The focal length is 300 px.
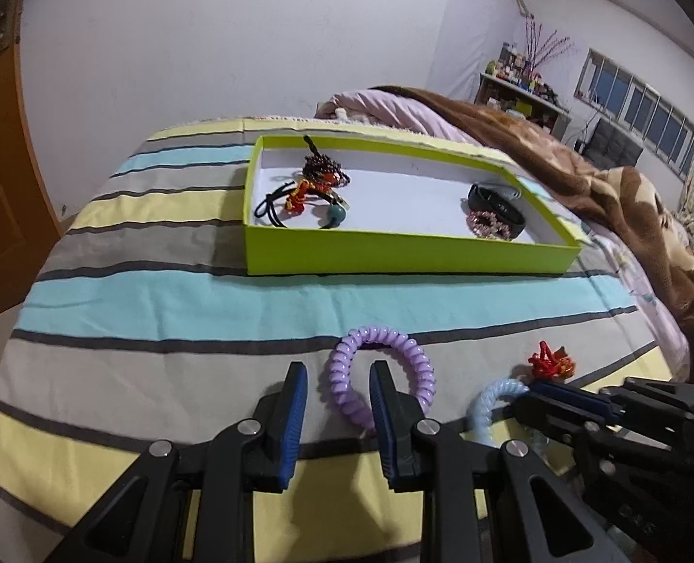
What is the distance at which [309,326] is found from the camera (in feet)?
0.49

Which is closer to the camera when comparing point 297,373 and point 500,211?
point 297,373

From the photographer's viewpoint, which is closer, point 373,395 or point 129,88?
point 373,395

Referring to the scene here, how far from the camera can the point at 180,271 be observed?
0.517 feet

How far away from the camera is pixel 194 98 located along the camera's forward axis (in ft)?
2.96

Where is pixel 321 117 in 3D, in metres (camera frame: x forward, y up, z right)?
(0.699, 0.431, -0.063)

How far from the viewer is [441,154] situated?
29.1 centimetres

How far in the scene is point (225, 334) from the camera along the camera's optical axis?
0.14m

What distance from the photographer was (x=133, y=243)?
0.17 m

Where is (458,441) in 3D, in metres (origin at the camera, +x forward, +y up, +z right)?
(0.069, -0.044, 0.031)

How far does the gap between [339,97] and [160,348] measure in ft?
2.38

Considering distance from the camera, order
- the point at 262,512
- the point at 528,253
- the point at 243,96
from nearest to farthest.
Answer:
the point at 262,512, the point at 528,253, the point at 243,96

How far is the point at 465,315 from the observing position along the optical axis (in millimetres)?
173

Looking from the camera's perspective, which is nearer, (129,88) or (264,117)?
(264,117)

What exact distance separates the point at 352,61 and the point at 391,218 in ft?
4.68

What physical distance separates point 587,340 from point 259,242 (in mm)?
250

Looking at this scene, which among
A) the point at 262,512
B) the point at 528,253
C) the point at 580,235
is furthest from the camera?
the point at 580,235

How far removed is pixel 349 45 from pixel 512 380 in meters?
1.55

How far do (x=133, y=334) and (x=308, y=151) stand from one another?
21.8 cm

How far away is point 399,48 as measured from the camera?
1.26 meters

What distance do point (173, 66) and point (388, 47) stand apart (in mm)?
1090

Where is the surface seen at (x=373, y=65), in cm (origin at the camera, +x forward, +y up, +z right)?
(127.5, 115.2, 15.1)

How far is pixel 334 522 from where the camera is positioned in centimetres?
8.7
